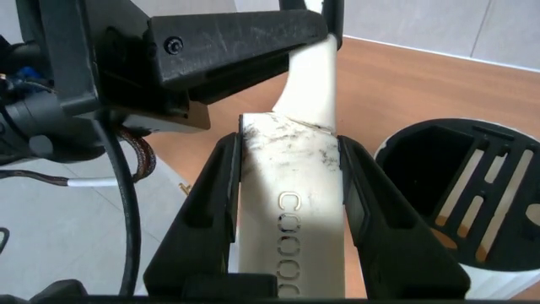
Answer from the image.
Operator: Estimate the camera's range to the spot at (303,171). Roughly is fine.
Robot: 5 inches
Operator: Out of the spot at (282,110) and the spot at (436,57), which one is the farther away?
Robot: The spot at (436,57)
Operator: What's the camera's distance to the spot at (294,104)? Roughly is fine.
Robot: 5 inches
Operator: closer one? the spot at (492,70) / the spot at (326,40)
Robot: The spot at (326,40)
Operator: Can you tell if the spot at (455,19) is more than 50 inches away from the camera?
Robot: No
Operator: Can you estimate how far the spot at (282,110) is from the spot at (455,19)? Roughly is fine.
Robot: 25 inches
